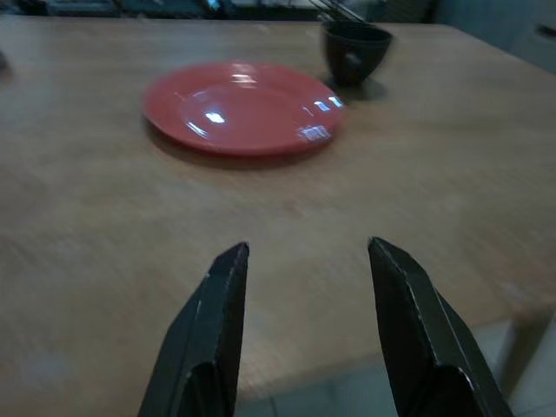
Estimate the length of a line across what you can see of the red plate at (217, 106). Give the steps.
Physical span ≈ 20.6 cm
Endpoints: (145, 100), (340, 117)
Apparent span = √((340 - 145)² + (117 - 100)²) = 196 px
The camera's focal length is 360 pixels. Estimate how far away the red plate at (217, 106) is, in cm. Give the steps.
Depth = focal length · physical span / apparent span = 360 · 20.6 / 196 = 37.8 cm
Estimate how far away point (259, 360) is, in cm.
18.3
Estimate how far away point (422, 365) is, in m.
0.068
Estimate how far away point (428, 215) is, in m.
0.283
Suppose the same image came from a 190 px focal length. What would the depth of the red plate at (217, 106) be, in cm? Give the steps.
Depth = focal length · physical span / apparent span = 190 · 20.6 / 196 = 20.0 cm
